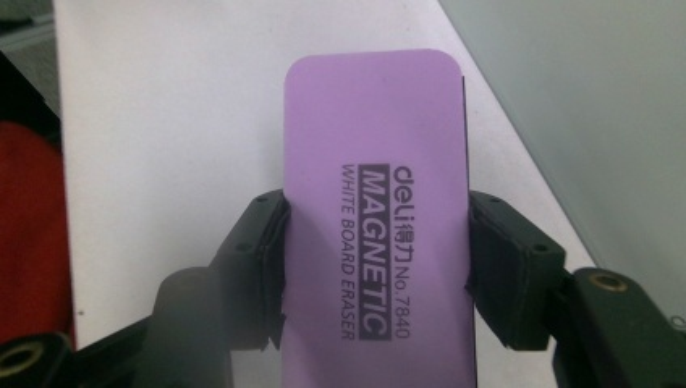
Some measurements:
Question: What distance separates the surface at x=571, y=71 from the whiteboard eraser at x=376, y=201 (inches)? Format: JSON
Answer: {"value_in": 4.1}

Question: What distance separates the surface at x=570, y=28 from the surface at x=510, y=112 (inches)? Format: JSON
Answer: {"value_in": 1.5}

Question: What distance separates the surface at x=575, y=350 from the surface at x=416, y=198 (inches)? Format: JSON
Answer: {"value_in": 1.6}

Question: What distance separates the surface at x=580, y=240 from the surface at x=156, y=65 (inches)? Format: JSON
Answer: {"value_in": 8.1}

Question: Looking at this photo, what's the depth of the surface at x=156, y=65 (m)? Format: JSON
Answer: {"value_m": 0.173}

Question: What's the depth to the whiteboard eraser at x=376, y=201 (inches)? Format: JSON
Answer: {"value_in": 3.3}

